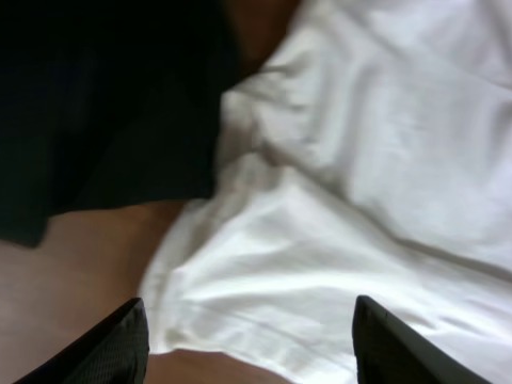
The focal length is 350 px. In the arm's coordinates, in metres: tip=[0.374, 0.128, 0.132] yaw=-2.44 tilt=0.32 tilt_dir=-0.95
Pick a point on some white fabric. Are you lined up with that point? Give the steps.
White fabric: pixel (404, 196)
Going straight down, the gripper lands at: (246, 212)
Offset right in the image ≈ 0.110 m
Offset up in the image ≈ 0.011 m
Image right, in the arm's axes = (cos(yaw), sin(yaw)) = (cos(-2.44), sin(-2.44)) = (-0.764, -0.645)
Image up, in the arm's axes = (-sin(yaw), cos(yaw)) = (0.645, -0.764)
Move = offset right × image right + offset up × image up = 0.110 × (-0.764, -0.645) + 0.011 × (0.645, -0.764) = (-0.077, -0.079) m
New position = tip + move = (0.374, 0.128) + (-0.077, -0.079) = (0.297, 0.049) m
Distance to move = √((-0.077)² + (-0.079)²) = 0.110 m
Lined up (within 0.02 m)? 0.110 ≥ 0.02, so no
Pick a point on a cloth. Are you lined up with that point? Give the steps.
Cloth: pixel (67, 89)
Going straight down, the gripper lands at: (246, 212)
Offset right in the image ≈ -0.115 m
Offset up in the image ≈ 0.081 m
Image right, in the arm's axes = (cos(yaw), sin(yaw)) = (cos(-2.44), sin(-2.44)) = (-0.764, -0.645)
Image up, in the arm's axes = (-sin(yaw), cos(yaw)) = (0.645, -0.764)
Move = offset right × image right + offset up × image up = -0.115 × (-0.764, -0.645) + 0.081 × (0.645, -0.764) = (0.140, 0.012) m
New position = tip + move = (0.374, 0.128) + (0.140, 0.012) = (0.514, 0.140) m
Distance to move = √(0.140² + 0.012²) = 0.141 m
Lined up (within 0.02 m)? 0.141 ≥ 0.02, so no
